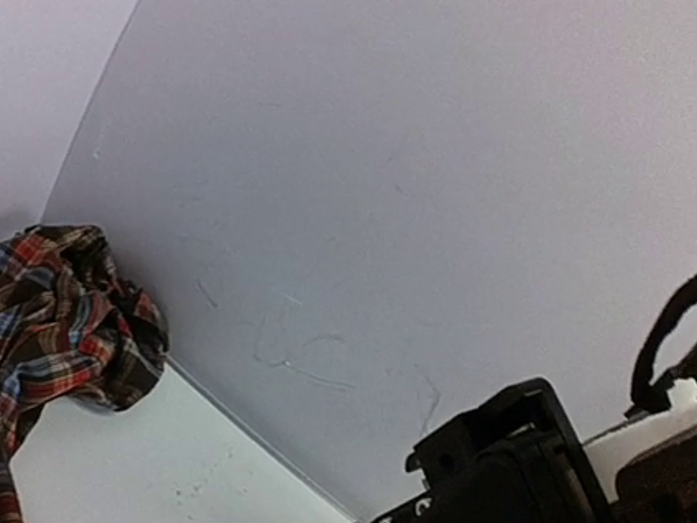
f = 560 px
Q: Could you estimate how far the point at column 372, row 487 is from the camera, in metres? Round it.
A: 0.73 m
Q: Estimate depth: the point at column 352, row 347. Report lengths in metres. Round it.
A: 0.69 m
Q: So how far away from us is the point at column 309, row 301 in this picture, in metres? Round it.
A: 0.69 m
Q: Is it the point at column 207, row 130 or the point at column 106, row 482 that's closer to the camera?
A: the point at column 106, row 482
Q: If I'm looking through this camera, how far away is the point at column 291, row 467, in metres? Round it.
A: 0.73 m
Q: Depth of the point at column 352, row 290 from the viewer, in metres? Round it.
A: 0.67 m
